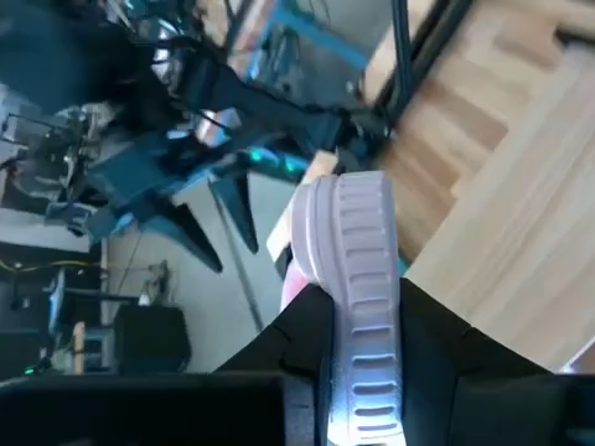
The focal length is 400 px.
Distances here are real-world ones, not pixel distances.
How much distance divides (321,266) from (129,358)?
3.741 meters

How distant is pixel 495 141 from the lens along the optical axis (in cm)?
60.0

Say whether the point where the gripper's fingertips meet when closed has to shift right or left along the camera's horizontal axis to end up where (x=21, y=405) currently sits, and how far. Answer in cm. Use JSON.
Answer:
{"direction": "left", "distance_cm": 4.3}

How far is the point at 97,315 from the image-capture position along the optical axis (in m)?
4.108

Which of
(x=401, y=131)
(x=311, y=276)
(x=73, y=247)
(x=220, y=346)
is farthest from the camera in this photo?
(x=73, y=247)

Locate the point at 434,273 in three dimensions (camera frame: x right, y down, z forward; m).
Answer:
(0.166, 0.061, 0.473)

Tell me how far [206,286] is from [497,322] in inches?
135.74

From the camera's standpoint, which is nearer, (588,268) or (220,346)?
(588,268)

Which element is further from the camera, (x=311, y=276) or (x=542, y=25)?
(x=542, y=25)

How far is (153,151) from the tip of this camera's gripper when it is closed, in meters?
0.298

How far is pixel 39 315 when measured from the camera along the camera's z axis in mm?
3903

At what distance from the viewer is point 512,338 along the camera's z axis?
38.0 centimetres

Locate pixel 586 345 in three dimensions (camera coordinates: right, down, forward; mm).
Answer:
(252, 106, 327)

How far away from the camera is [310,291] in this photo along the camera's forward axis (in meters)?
0.091

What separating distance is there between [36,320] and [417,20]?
4261mm

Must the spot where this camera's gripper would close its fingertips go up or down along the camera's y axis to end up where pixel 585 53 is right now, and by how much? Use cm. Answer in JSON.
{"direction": "up", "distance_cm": 18.8}

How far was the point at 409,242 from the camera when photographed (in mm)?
702

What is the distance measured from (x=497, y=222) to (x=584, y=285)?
0.350 ft

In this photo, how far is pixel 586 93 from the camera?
36.7cm

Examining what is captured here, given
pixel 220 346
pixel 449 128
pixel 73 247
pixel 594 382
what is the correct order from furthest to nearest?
pixel 73 247, pixel 220 346, pixel 449 128, pixel 594 382

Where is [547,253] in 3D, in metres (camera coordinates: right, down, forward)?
(0.241, 0.029, 0.367)

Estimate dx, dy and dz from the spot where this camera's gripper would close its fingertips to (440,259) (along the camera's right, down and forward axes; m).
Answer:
(0.154, 0.024, 0.362)

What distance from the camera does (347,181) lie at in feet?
0.328

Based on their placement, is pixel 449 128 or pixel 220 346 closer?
pixel 449 128

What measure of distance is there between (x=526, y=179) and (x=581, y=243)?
3.47 inches

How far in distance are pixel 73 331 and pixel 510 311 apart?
13.372 ft

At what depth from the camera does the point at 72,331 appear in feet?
12.441
